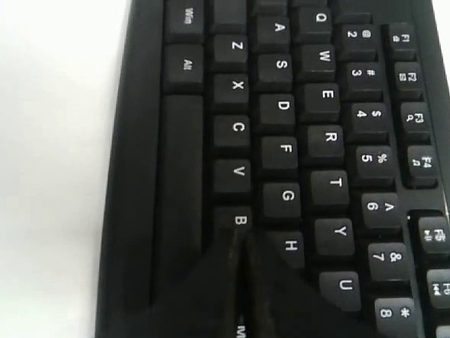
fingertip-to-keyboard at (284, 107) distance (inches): 3
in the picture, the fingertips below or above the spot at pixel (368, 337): above
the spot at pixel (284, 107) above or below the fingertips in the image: above
